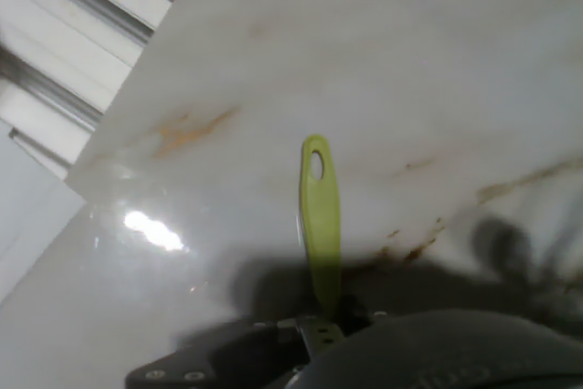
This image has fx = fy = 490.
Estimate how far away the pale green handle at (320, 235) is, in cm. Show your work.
Physical size ~ 7.7 cm
Edge pixels: (318, 135), (322, 306)
Size in pixels = sqrt((322 - 318)**2 + (306 - 135)**2) = 171 px
Distance = focal length * physical size / size in pixels = 490 * 7.7 / 171 = 22.1 cm
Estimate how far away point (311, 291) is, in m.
0.217
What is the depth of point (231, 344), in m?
0.126
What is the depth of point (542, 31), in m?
0.246
